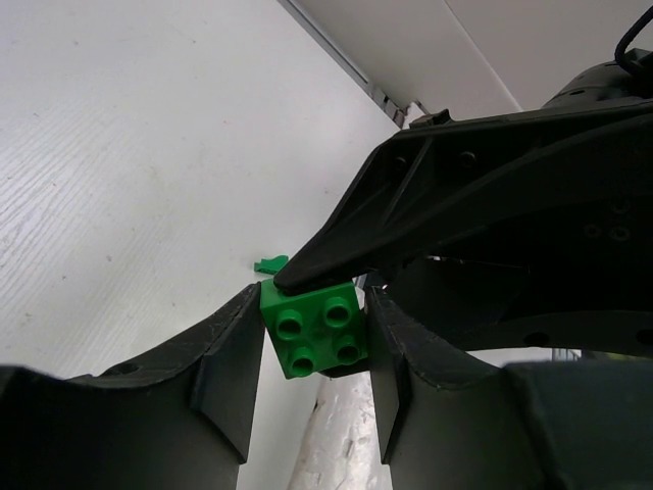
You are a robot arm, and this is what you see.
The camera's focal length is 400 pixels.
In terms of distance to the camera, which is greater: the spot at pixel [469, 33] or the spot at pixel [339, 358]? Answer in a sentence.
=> From the camera's viewpoint, the farther of the spot at pixel [469, 33] and the spot at pixel [339, 358] is the spot at pixel [469, 33].
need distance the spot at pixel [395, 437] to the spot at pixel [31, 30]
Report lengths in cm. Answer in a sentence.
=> The Euclidean distance from the spot at pixel [395, 437] to the spot at pixel [31, 30] measures 43.0cm.
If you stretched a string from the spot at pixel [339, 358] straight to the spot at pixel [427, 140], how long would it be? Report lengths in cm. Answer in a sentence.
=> A string stretched from the spot at pixel [339, 358] to the spot at pixel [427, 140] would measure 8.6cm.
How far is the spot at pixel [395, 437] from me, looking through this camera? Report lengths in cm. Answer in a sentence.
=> The range from the camera to the spot at pixel [395, 437] is 9.0cm.
